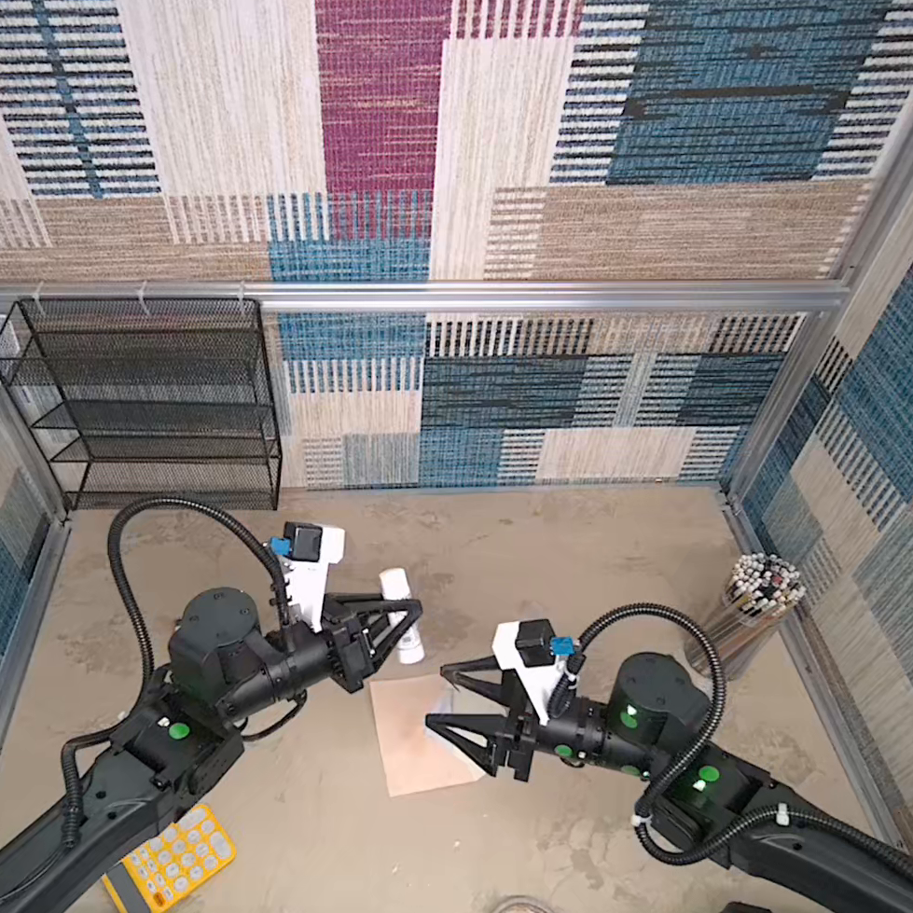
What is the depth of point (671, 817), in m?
0.57
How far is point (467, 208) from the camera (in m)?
0.89
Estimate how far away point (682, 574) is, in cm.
112.1
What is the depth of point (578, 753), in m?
0.62
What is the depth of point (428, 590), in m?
1.11
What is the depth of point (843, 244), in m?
0.93
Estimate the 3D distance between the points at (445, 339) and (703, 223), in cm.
36.2
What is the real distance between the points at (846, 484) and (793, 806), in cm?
62.9
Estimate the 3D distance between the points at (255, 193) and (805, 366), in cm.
82.7
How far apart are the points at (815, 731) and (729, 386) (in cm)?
53.0
